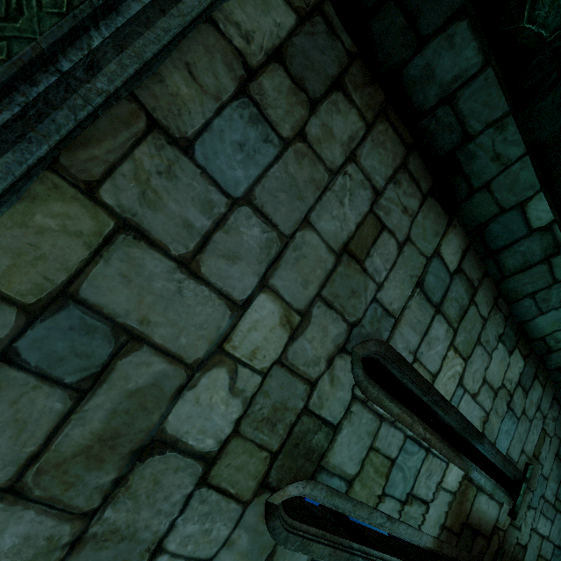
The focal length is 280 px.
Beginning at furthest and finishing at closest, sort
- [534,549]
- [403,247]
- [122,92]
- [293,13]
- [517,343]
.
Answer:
[534,549]
[517,343]
[403,247]
[293,13]
[122,92]

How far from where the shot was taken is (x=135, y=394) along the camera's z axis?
3.92 ft

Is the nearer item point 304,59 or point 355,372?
point 304,59

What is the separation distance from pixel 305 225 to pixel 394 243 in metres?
0.72

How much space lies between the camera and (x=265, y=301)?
1.46m

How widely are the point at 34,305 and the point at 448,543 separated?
353cm

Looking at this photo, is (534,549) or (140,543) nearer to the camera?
(140,543)

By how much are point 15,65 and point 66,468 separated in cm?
139

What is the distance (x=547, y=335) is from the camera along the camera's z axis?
9.53 ft

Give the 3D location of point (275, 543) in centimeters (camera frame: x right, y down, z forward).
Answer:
(-3, 149, 159)

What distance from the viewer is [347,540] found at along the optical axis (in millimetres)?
1908

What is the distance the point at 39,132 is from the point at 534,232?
314 centimetres

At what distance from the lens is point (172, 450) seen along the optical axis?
1273 mm

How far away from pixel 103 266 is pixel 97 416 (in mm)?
607

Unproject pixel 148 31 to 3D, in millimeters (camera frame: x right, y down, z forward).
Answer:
(-513, -971, 1092)

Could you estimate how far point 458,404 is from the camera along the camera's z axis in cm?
239

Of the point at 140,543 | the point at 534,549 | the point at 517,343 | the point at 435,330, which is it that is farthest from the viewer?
the point at 534,549

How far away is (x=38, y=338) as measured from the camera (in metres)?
1.02

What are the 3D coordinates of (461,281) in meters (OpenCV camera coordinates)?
(1.49, 0.01, 2.31)

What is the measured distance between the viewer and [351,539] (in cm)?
197

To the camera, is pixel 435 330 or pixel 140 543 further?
pixel 435 330

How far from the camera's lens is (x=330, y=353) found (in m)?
1.70

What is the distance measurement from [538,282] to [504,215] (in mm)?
863
